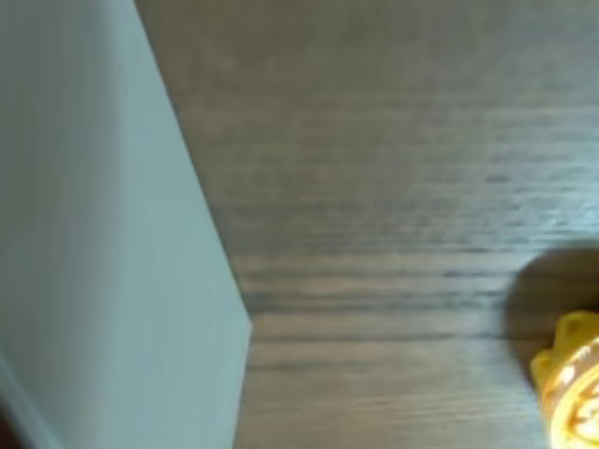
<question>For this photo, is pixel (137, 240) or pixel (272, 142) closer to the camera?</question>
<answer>pixel (137, 240)</answer>
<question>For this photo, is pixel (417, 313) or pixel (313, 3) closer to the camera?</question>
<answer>pixel (313, 3)</answer>
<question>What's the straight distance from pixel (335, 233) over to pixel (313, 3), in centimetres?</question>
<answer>about 5.5 centimetres</answer>
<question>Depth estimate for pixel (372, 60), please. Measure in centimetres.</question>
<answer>about 16.1 centimetres</answer>
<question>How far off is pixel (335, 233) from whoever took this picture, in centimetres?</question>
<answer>about 18.2 centimetres</answer>
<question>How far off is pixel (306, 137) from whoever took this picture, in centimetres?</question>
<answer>about 17.0 centimetres</answer>
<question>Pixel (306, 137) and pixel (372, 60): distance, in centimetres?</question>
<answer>about 2.3 centimetres</answer>
